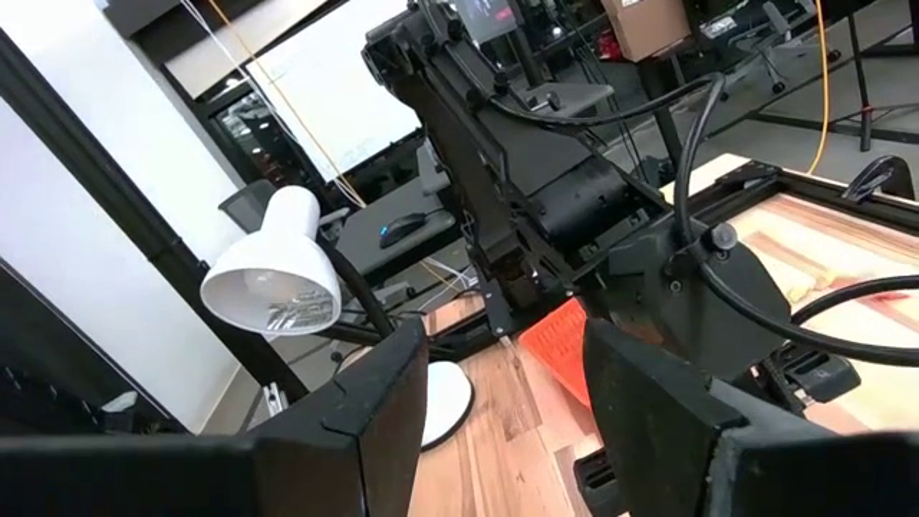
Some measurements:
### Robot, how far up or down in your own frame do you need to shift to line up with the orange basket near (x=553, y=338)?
222 mm down

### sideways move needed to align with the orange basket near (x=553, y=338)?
88 mm to the right

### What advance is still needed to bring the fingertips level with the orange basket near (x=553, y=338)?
roughly 379 mm

